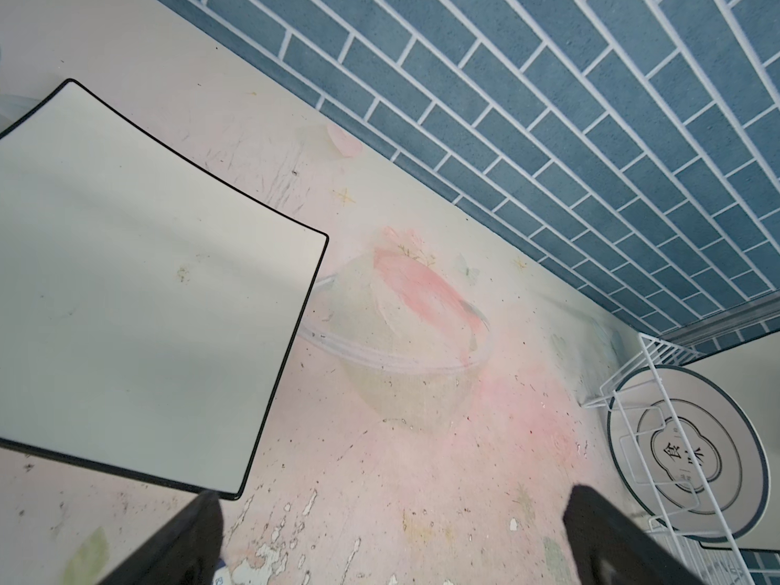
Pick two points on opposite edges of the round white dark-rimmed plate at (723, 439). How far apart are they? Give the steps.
True span: about 16.7 cm
Edge pixels: (631, 493), (743, 414)
Span in the image = sqrt((743 - 631)^2 + (493 - 414)^2) = 137 px
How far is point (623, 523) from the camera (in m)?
0.08
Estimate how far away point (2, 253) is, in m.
0.21
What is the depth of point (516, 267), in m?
0.58
